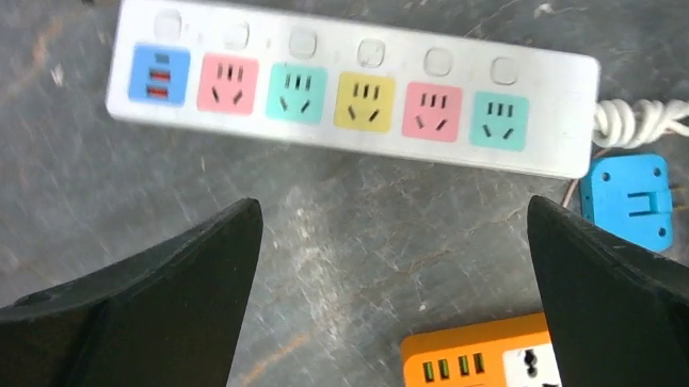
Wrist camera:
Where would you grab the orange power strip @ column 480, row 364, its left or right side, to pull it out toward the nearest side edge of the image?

right

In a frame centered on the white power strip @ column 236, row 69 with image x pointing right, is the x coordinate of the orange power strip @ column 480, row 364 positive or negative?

positive

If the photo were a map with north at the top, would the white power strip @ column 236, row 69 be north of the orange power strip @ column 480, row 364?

yes

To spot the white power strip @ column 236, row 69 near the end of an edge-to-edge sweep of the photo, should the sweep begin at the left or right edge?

right

